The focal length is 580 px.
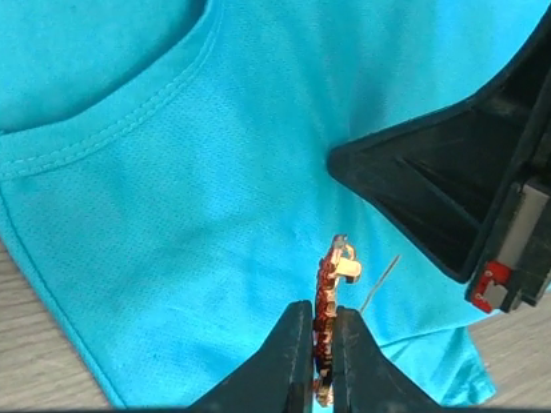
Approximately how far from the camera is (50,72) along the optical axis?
189 millimetres

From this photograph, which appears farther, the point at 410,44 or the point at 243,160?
the point at 410,44

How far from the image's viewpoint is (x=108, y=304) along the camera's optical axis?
0.203 m

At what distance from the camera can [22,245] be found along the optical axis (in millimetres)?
188

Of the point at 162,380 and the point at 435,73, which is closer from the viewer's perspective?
the point at 162,380

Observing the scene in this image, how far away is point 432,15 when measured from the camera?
0.272 metres

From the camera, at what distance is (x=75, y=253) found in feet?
0.642

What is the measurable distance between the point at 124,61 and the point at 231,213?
6.5 cm

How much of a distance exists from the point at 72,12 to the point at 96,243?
7.4cm

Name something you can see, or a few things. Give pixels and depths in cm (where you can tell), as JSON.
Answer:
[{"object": "T-shirt", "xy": [166, 165], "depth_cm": 21.0}, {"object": "brooch", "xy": [338, 275]}]

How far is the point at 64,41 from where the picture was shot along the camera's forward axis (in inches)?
7.50

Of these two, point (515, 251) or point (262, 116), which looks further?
point (262, 116)

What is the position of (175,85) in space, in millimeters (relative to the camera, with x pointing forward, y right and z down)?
(210, -35, -42)

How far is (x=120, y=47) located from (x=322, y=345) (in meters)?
0.127

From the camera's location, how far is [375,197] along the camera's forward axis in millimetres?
232

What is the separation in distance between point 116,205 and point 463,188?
122mm

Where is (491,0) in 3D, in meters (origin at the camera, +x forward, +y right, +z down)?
(0.293, 0.111, -0.106)

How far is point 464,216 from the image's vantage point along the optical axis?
197 mm
